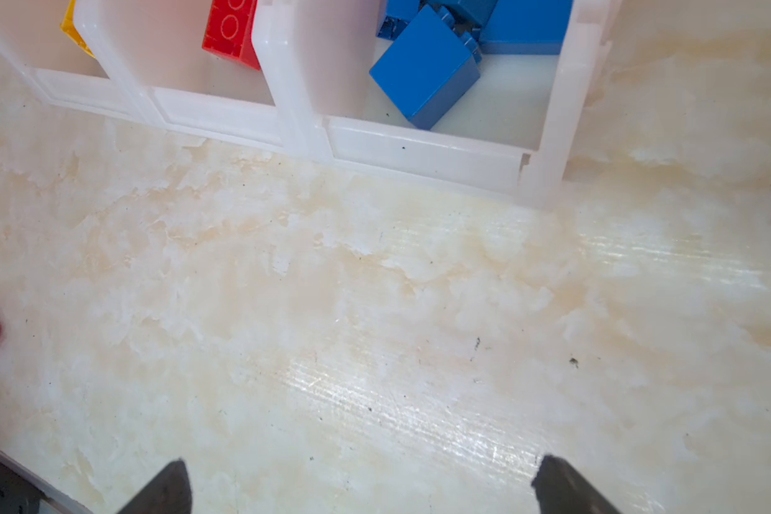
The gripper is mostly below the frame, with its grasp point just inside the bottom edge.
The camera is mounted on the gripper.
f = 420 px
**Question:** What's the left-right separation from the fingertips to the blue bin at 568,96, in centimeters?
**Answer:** right: 6.8 cm

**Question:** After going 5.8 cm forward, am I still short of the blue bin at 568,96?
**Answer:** yep

